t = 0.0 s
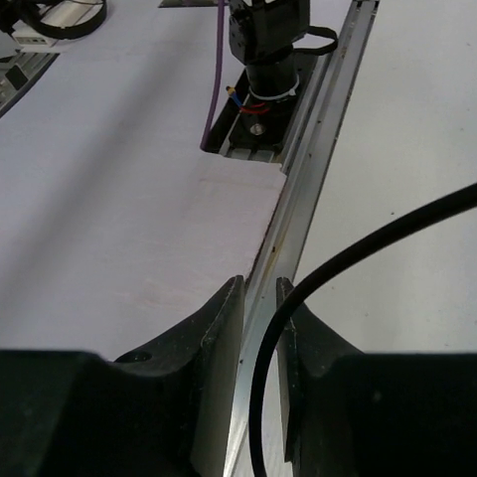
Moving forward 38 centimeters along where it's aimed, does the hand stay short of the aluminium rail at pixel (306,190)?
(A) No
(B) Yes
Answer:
A
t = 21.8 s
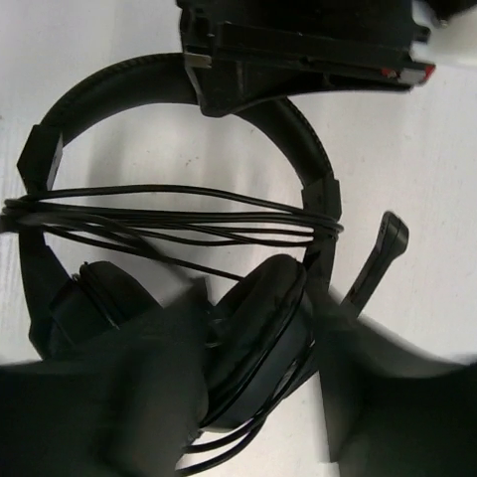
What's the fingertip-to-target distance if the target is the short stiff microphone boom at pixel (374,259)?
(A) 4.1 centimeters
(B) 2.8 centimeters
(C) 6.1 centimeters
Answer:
C
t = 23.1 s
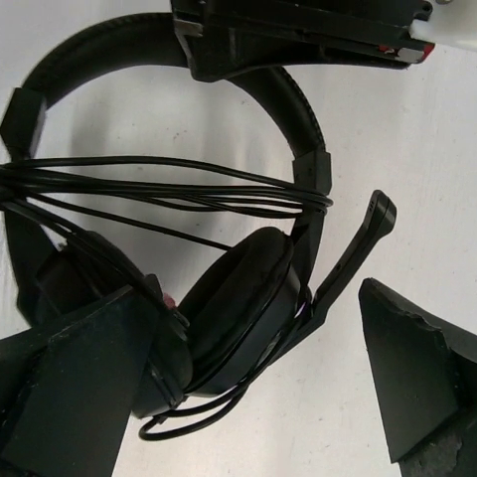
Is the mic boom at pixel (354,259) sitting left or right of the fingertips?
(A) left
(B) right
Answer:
B
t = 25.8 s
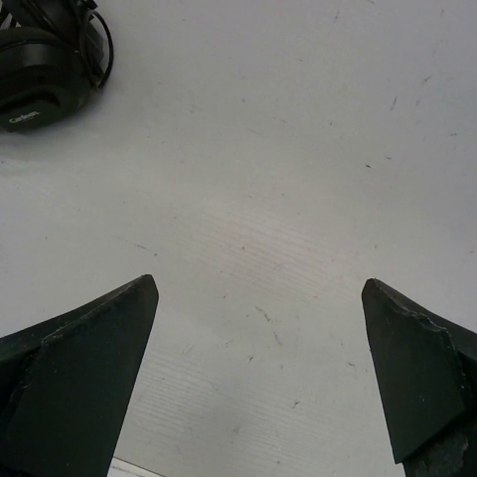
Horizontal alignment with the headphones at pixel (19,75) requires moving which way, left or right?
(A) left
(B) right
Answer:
A
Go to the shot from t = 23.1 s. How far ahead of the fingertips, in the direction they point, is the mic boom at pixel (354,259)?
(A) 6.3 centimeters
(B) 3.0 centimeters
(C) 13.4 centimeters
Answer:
B
